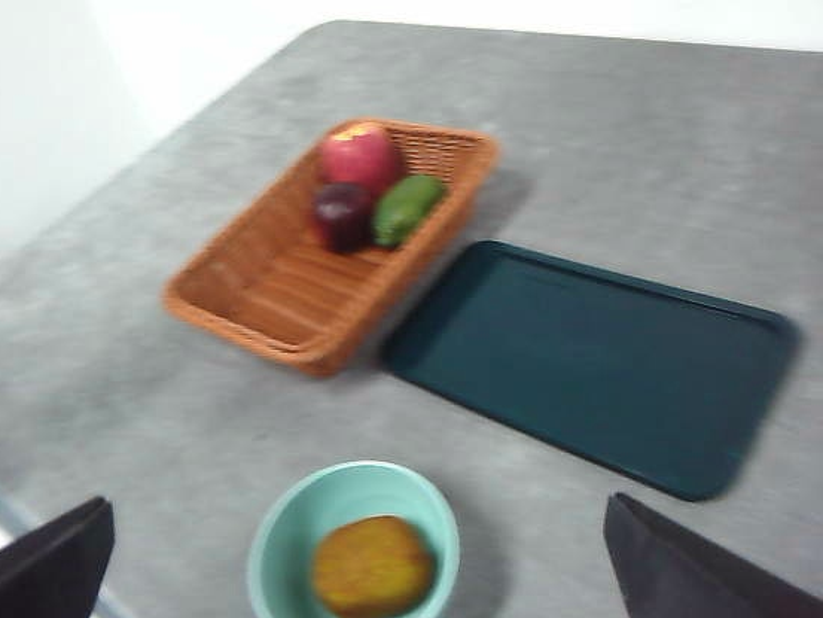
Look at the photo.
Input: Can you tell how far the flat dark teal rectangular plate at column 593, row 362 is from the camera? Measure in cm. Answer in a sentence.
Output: The flat dark teal rectangular plate at column 593, row 362 is at a depth of 49 cm.
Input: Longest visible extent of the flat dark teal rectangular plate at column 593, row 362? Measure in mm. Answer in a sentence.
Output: Based on the photo, the length of the flat dark teal rectangular plate at column 593, row 362 is estimated at 263 mm.
